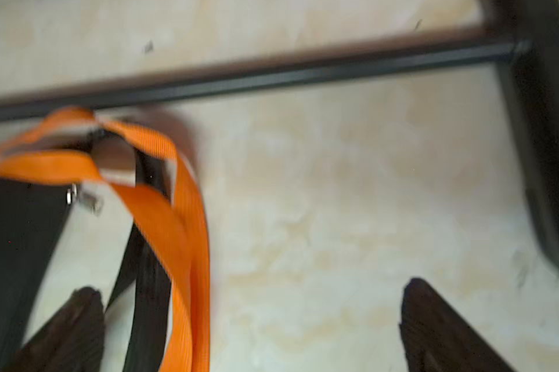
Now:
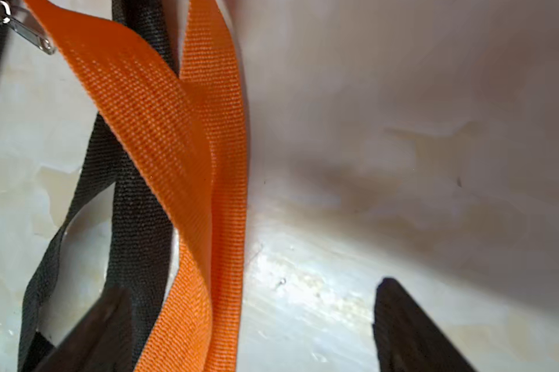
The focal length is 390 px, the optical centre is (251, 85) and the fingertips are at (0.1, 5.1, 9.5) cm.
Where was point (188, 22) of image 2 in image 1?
[176, 183]
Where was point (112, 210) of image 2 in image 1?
[134, 298]
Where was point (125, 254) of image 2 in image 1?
[141, 325]
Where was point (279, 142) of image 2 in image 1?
[224, 240]
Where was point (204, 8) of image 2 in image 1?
[183, 175]
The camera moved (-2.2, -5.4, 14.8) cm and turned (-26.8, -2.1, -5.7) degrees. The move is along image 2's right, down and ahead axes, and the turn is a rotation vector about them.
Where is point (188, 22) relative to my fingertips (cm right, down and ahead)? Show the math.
In image 1: (176, 183)
Lens distortion: small, but non-square pixels can throw off triangulation
Depth by eye ≈ 12.9 cm
Right of the camera ≈ -2.1 cm
Down from the camera ≈ -1.9 cm
From the fingertips = (right, down, depth) - fingertips = (-2.1, -1.9, 12.9) - (0.1, 5.1, 9.5) = (-2.2, -7.0, 3.4) cm
Is that point where the fingertips would close? no
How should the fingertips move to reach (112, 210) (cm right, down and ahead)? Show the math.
In image 1: (134, 298)
Lens distortion: small, but non-square pixels can throw off triangulation
Depth by eye ≈ 15.5 cm
Right of the camera ≈ -5.5 cm
Down from the camera ≈ 4.6 cm
From the fingertips = (right, down, depth) - fingertips = (-5.5, 4.6, 15.5) - (0.1, 5.1, 9.5) = (-5.6, -0.5, 6.0) cm
Is that point where the fingertips would close? no
